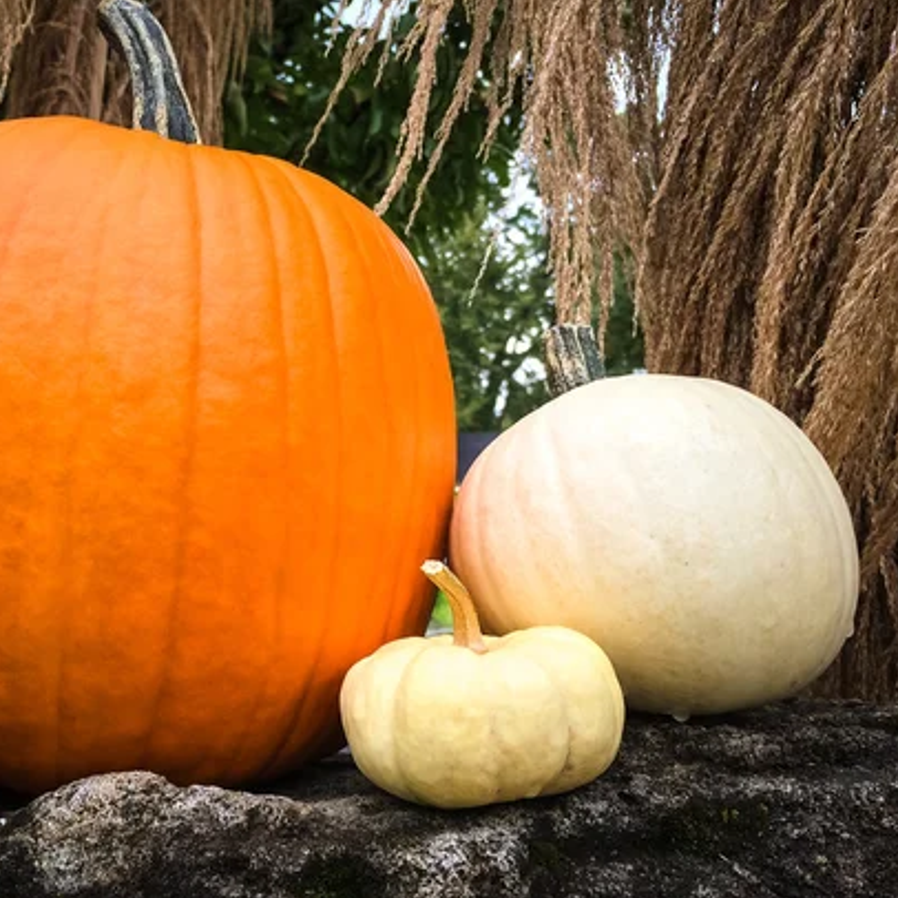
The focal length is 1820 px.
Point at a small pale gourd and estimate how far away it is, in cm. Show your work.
Location: (483, 711)
Edge pixels: (341, 715), (624, 708)
Span in pixels = sqrt((624 - 341)^2 + (715 - 708)^2) = 283 px
Real span: about 10.5 cm
Distance from the camera = focal length * real span / span in pixels = 1820 * 10.5 / 283 = 67.5 cm
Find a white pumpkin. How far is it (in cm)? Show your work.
Location: (664, 540)
Edge pixels: (470, 474), (854, 607)
Span in pixels = sqrt((854 - 470)^2 + (607 - 474)^2) = 406 px
Real span: about 16.8 cm
Distance from the camera = focal length * real span / span in pixels = 1820 * 16.8 / 406 = 75.3 cm
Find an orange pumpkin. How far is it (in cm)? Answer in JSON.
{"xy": [109, 452], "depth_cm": 71.1}
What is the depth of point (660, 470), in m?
0.748
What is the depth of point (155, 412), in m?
0.717
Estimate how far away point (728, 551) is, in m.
0.735
